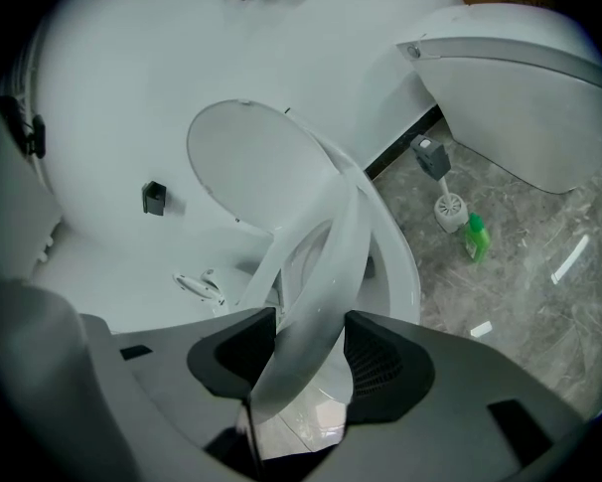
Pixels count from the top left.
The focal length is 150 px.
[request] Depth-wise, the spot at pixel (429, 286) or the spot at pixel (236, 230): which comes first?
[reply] The spot at pixel (429, 286)
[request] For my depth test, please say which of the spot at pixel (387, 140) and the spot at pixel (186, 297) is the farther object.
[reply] The spot at pixel (186, 297)
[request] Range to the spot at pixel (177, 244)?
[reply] 105.4 cm
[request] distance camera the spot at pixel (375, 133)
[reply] 57.6 cm
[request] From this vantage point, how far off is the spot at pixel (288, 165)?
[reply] 38.1 cm
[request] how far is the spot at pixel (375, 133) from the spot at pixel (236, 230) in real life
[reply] 100.3 cm
